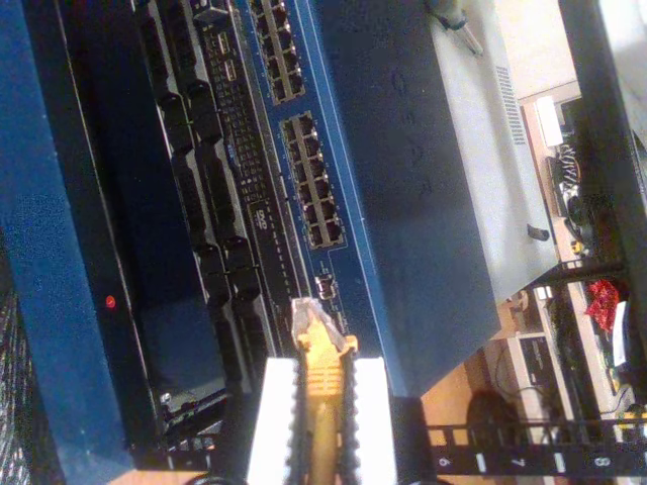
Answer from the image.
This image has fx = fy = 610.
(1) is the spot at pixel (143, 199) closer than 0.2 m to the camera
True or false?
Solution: False.
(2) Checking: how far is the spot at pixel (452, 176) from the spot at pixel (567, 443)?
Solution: 0.265 m.
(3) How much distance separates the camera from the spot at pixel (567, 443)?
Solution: 0.323 m.
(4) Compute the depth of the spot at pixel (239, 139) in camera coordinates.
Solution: 0.416 m.
